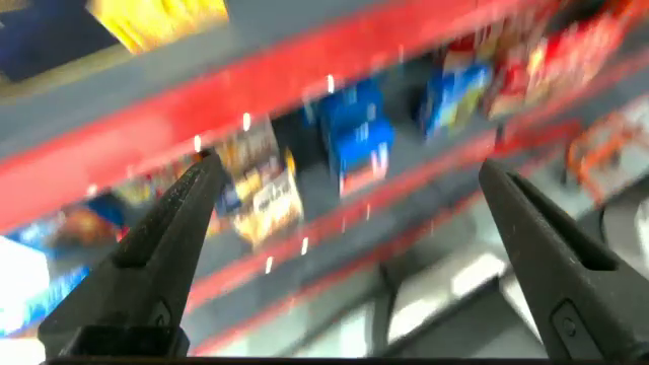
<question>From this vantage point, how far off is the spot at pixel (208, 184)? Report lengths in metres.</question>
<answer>approx. 0.114 metres</answer>
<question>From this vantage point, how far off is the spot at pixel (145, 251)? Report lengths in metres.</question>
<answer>approx. 0.084 metres</answer>
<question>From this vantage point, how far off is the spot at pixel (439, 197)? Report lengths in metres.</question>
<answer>approx. 1.015 metres</answer>
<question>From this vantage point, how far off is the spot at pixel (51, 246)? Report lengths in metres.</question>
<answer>approx. 0.519 metres</answer>
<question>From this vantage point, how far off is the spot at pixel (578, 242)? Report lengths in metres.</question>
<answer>approx. 0.086 metres</answer>
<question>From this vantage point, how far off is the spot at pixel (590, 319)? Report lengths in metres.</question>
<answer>approx. 0.072 metres</answer>
